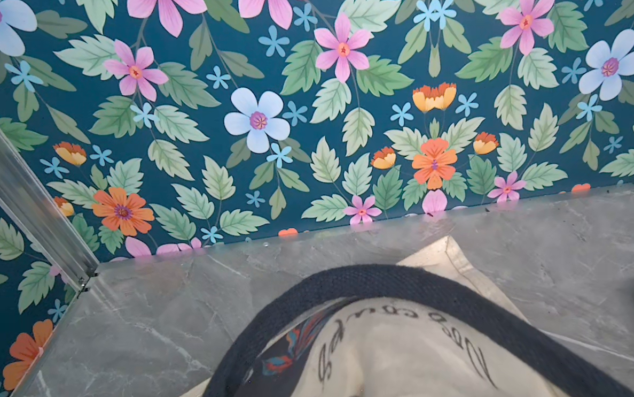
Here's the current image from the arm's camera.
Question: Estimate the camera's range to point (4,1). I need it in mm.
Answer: Roughly 452 mm.

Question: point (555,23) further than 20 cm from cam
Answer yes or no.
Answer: Yes

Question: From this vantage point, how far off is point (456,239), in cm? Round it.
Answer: 50 cm.

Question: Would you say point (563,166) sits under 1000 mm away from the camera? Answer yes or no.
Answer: Yes

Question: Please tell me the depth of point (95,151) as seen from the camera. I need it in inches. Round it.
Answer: It's roughly 22 in from the lens.

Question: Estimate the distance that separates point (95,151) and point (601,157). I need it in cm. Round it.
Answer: ~74 cm

